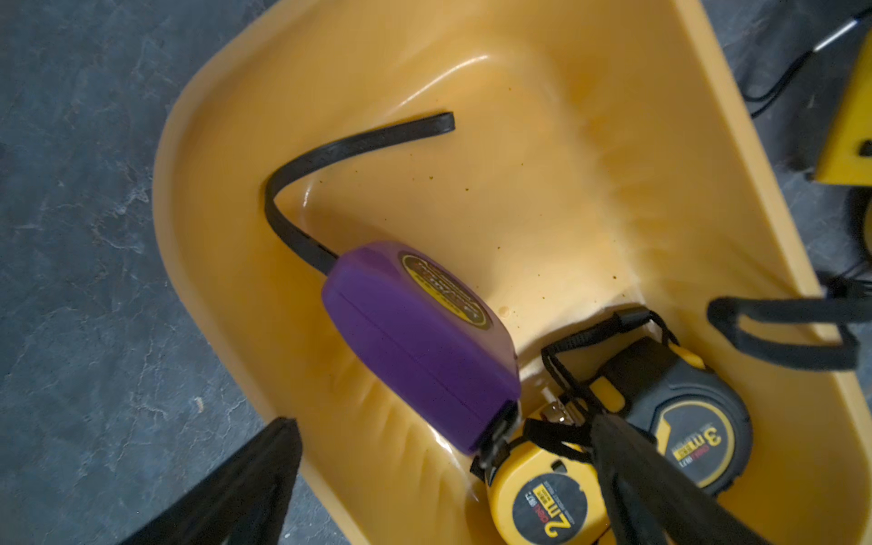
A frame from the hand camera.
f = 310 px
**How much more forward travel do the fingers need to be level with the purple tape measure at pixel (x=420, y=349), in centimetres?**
0.7 cm.

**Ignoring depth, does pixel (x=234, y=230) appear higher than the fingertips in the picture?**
Yes.

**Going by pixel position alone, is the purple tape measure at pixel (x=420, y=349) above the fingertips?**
Yes.

